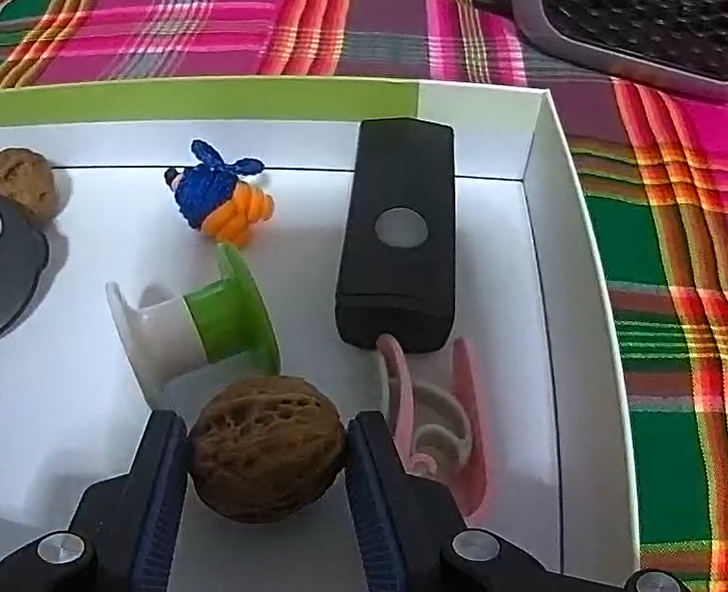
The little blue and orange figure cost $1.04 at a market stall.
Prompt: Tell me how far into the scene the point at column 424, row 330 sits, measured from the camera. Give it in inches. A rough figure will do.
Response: About 5 inches.

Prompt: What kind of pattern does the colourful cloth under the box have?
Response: A bright plaid pattern

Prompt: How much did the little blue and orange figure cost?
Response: It cost $1.04.

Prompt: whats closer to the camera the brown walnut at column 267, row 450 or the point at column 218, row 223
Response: The brown walnut at column 267, row 450.

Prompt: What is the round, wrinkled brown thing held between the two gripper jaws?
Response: It is a walnut.

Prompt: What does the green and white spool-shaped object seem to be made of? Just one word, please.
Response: Plastic

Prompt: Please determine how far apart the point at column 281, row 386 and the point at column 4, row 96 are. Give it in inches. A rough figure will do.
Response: About 5 inches.

